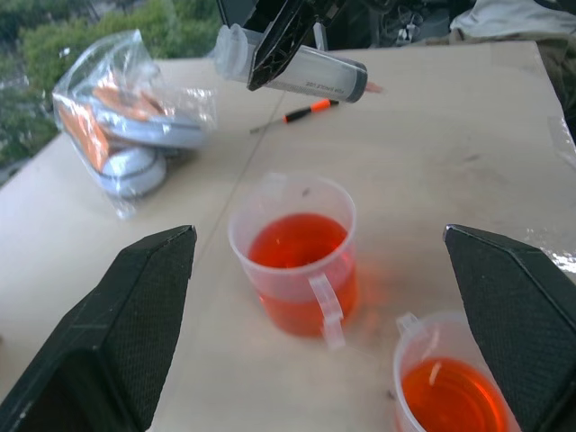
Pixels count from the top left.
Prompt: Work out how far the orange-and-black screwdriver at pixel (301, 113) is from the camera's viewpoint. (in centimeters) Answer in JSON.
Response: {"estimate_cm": 49.5}

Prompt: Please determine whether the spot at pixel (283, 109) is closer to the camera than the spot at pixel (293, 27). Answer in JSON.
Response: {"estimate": false}

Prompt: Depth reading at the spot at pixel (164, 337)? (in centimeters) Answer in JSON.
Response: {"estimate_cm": 7.3}

